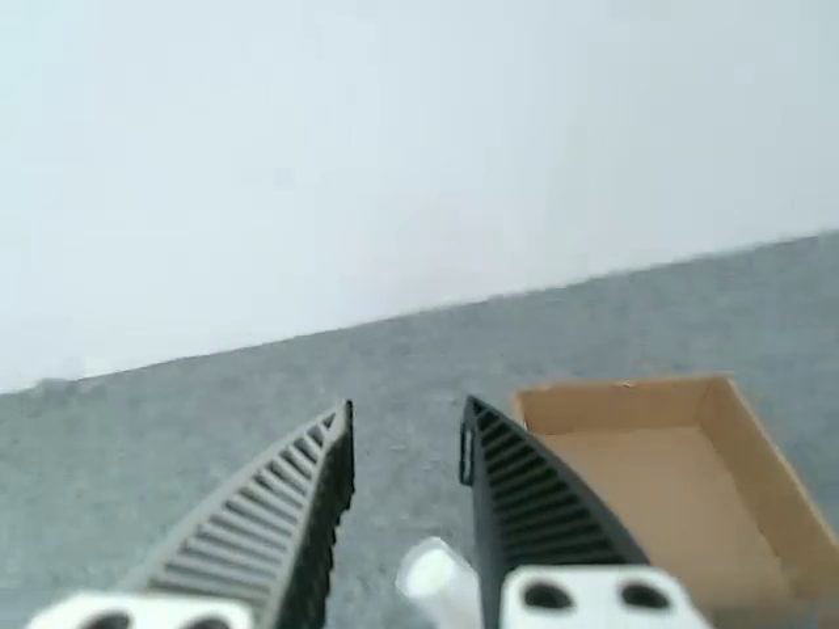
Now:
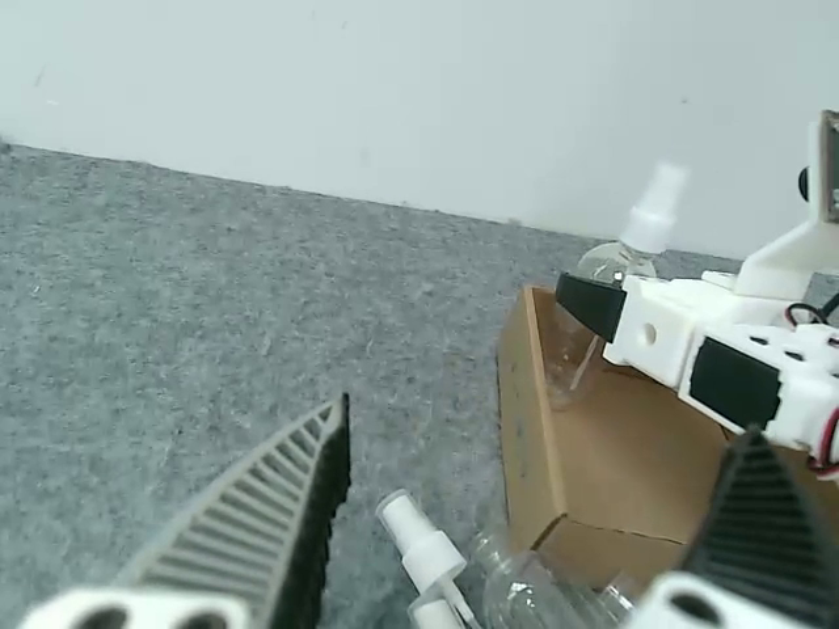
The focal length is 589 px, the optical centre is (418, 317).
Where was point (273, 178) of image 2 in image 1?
[287, 330]
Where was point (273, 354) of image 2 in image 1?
hidden
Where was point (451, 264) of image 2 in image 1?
[456, 359]
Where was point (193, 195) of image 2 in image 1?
[229, 373]
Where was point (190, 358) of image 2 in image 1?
hidden
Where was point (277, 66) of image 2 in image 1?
[261, 251]
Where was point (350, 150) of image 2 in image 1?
[342, 287]
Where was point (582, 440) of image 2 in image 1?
hidden
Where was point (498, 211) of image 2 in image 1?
[485, 287]
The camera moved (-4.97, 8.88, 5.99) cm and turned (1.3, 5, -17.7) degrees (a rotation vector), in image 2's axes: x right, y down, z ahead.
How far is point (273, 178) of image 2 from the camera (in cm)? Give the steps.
Match in image 1: (287, 330)
Lens distortion: small
Without the rotation = (287, 330) rotated by (-1.3, -5, 17.7) degrees = (233, 294)
Parallax in y = 294 − 178 = 116 px
Pixels from centre = 294 − 317 = -23 px
Depth = (focal length × move down − pixels from centre × move ahead) / parallax = (589 × 8.88 − (-23) × 5.99) / 116 = (5230.32 − (-137.77)) / 116 = 5368.09 / 116 = 46.3 cm
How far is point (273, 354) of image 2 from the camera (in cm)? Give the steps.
Match in image 1: hidden, so can't triangulate
Depth by eye ≈ 32.7 cm
